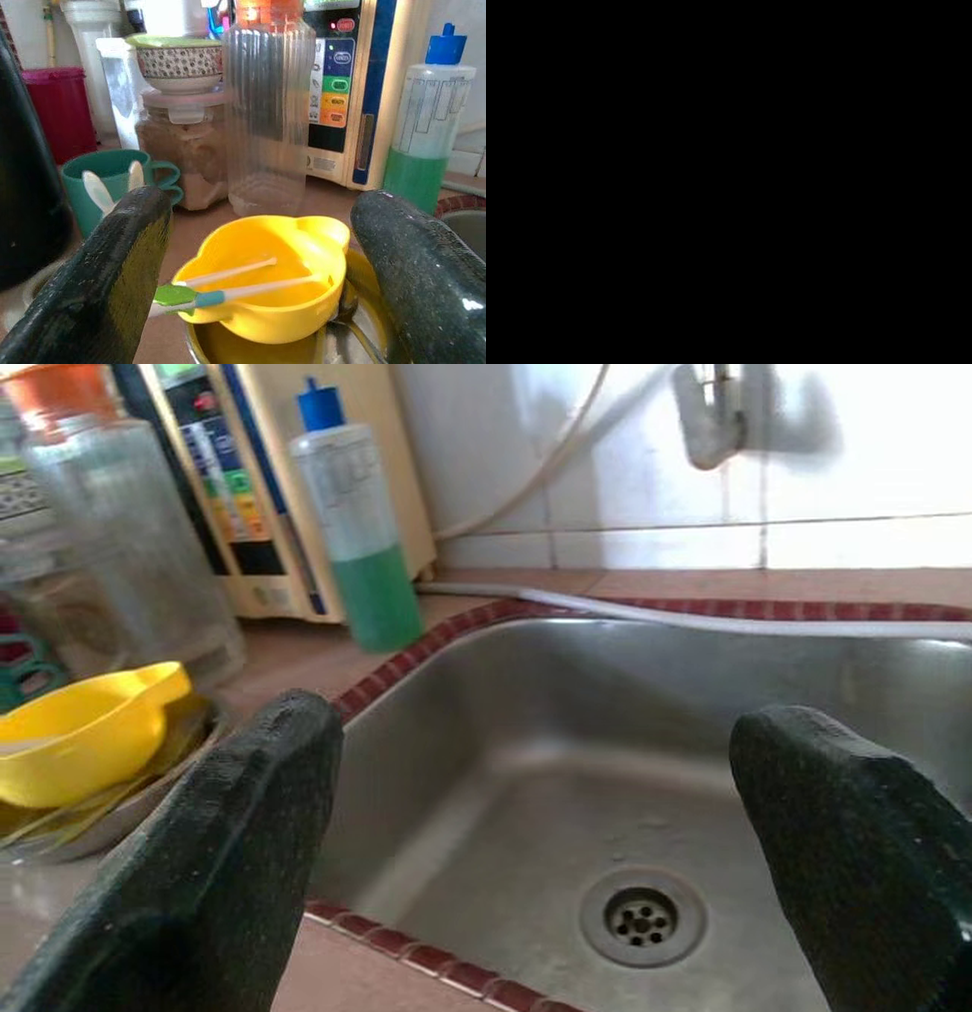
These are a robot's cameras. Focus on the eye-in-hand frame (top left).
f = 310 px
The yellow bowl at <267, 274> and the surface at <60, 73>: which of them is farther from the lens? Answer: surface at <60, 73>
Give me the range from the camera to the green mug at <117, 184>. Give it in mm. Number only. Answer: 263
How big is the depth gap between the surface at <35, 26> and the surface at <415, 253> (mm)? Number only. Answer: 516
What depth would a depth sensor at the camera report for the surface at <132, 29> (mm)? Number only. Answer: 622
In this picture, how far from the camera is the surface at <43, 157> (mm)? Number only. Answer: 289
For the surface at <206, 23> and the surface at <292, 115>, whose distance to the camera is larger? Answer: surface at <206, 23>
